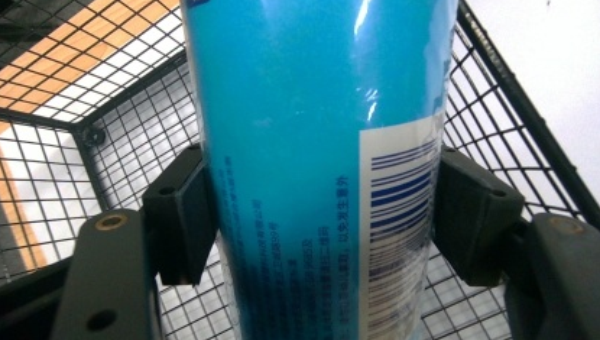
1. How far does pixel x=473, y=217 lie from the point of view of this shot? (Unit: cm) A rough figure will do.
8 cm
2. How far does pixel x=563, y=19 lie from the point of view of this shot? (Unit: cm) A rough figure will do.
16 cm
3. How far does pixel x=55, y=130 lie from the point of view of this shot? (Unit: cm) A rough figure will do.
21 cm
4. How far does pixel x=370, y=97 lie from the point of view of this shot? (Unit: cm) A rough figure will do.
6 cm
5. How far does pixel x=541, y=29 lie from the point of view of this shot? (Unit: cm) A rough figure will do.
17 cm
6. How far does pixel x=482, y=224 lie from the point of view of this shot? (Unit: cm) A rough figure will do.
8 cm
